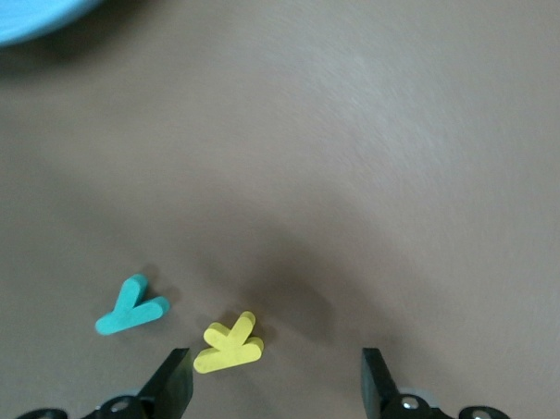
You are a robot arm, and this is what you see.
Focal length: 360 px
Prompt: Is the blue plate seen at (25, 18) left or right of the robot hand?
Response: left

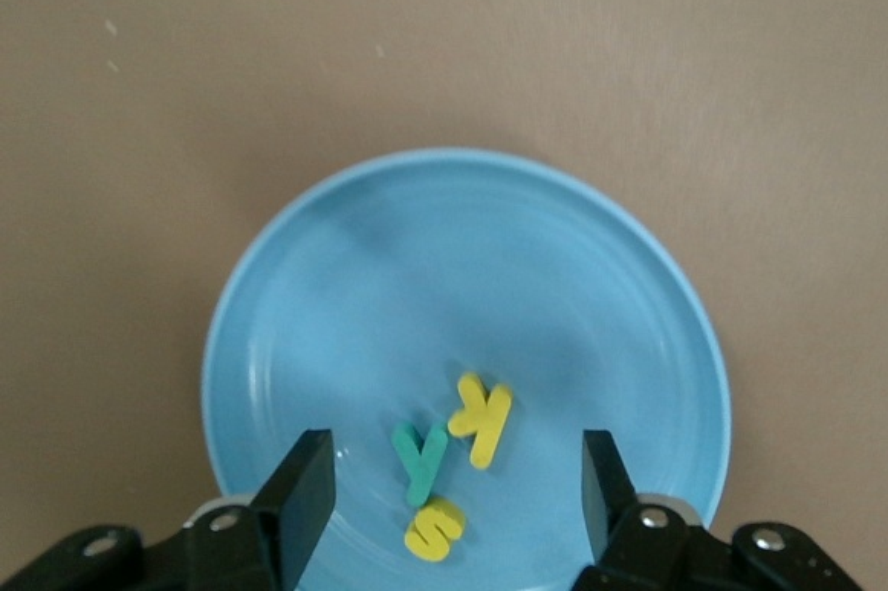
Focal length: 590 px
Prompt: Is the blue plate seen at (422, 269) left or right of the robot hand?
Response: left

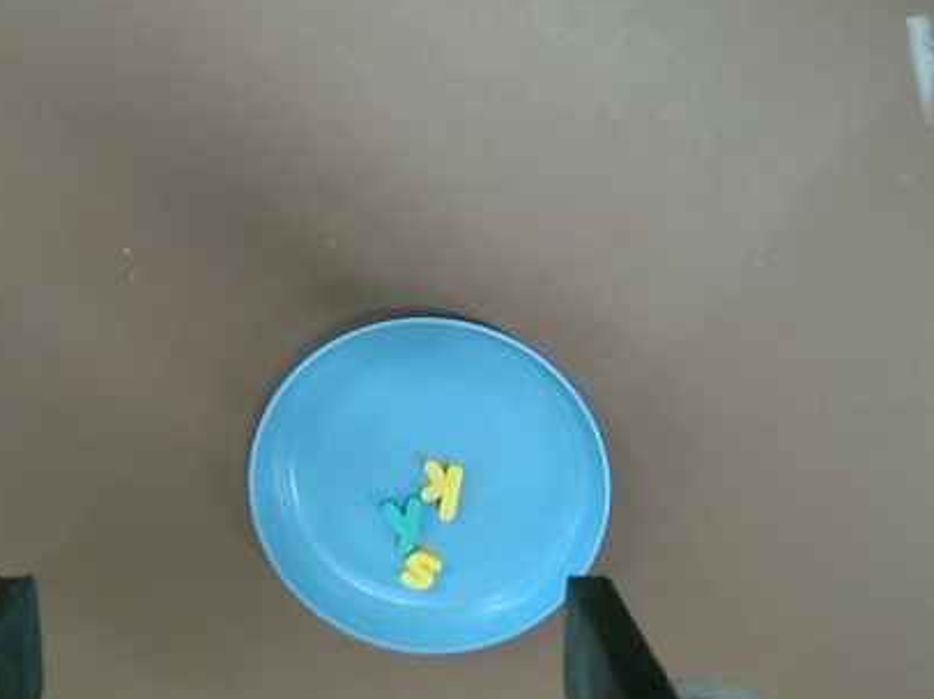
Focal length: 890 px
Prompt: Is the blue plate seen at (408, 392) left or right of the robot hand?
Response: right

